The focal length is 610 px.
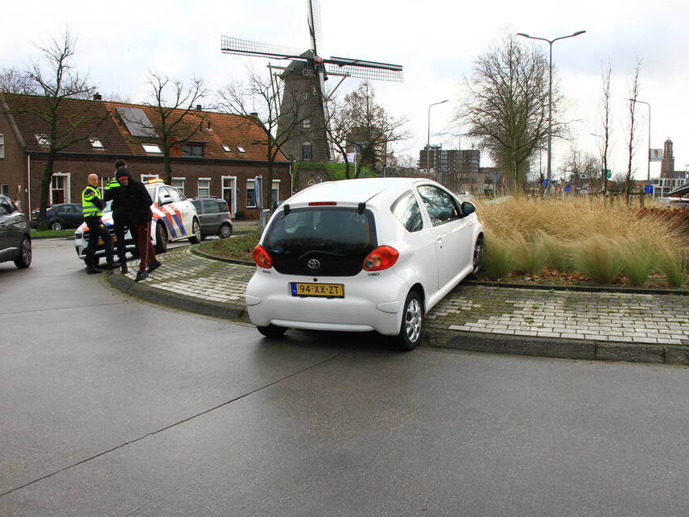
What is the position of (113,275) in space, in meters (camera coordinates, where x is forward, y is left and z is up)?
(11.39, 4.27, -0.30)

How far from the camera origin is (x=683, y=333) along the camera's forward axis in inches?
241

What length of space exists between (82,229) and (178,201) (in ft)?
12.5

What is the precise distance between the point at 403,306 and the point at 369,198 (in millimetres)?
1195

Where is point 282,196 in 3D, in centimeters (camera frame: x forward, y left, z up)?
(5068, 510, 512)

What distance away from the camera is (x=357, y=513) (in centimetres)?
312

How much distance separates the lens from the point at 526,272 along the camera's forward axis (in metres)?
9.15

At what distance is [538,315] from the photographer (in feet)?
23.0

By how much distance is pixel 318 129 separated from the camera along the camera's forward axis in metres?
29.7

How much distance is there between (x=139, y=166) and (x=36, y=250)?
25214mm

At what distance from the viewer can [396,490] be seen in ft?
11.0

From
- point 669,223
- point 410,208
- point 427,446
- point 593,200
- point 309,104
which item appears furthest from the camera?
point 309,104

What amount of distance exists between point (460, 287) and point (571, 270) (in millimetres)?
1936

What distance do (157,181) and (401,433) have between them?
1328 cm

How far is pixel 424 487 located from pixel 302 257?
3211 mm

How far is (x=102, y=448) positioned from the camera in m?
4.00

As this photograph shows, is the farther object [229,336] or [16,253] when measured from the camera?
[16,253]

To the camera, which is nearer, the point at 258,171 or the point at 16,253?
the point at 16,253

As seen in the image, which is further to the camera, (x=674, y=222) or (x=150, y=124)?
(x=150, y=124)

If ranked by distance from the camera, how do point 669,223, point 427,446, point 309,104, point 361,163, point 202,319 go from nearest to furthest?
1. point 427,446
2. point 202,319
3. point 669,223
4. point 361,163
5. point 309,104

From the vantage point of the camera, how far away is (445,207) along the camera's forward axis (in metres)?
7.88

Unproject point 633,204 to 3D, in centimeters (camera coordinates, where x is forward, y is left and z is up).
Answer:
(1214, -584, 108)

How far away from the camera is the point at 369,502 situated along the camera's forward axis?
3.23m
